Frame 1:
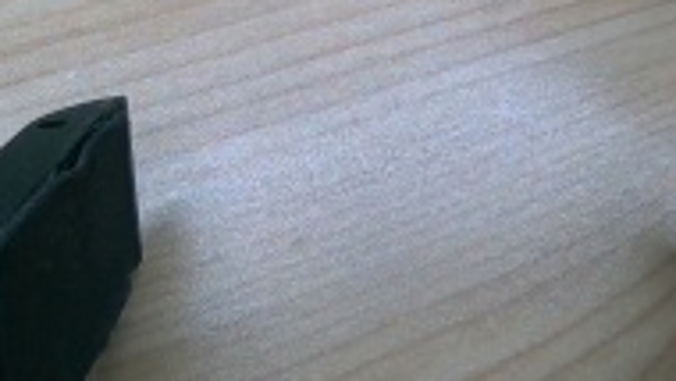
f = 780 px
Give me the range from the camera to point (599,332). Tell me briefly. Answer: Maybe 10.0 centimetres.
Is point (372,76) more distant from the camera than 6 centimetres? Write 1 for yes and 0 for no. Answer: 1
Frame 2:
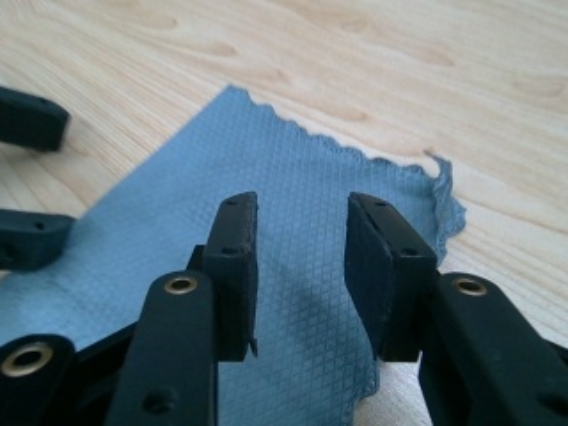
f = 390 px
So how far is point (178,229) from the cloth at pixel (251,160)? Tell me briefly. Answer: About 4.3 centimetres.
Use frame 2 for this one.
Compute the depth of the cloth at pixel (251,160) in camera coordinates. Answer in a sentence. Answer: Its depth is about 16.5 centimetres.
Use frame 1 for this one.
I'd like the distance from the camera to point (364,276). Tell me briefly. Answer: 10.3 centimetres.
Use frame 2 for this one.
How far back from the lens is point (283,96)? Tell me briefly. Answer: Approximately 18.7 centimetres.
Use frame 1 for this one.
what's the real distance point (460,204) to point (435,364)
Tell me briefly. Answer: Somewhere around 2.2 centimetres.
